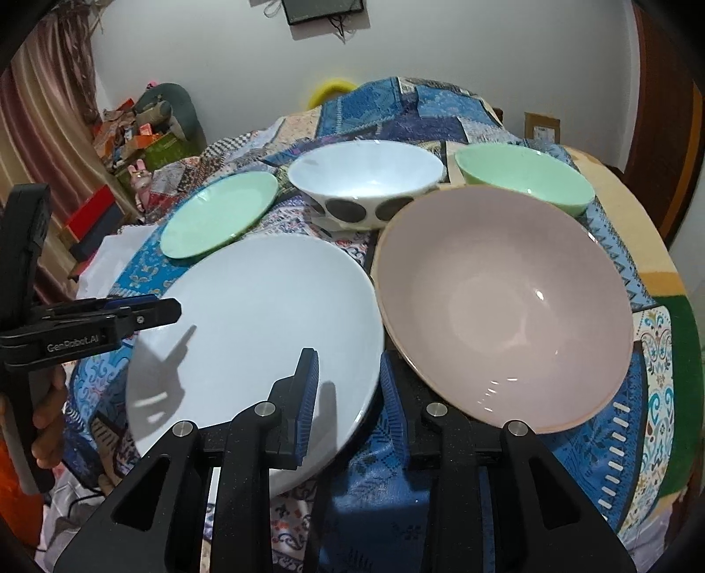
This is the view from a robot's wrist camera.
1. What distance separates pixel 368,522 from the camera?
93 millimetres.
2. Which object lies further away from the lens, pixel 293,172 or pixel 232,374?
Pixel 293,172.
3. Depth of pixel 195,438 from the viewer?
61 millimetres.
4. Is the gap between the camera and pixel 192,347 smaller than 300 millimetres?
Yes.
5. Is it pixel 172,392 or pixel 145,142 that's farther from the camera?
Pixel 145,142.
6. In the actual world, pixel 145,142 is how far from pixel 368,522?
1782 millimetres.
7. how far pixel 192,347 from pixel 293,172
176 millimetres.
